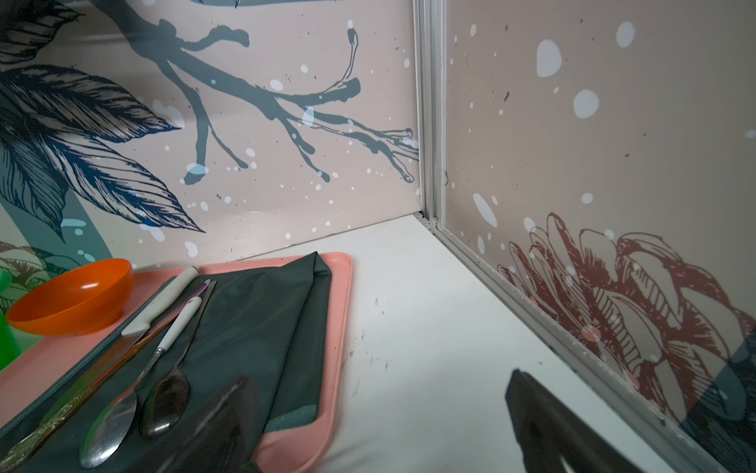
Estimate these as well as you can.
lateral gap from the gripper to the pink tray at pixel (339, 310): left by 2.0 inches
the pink tray at pixel (339, 310) depth along approach from the jaw tips: 7.4 inches
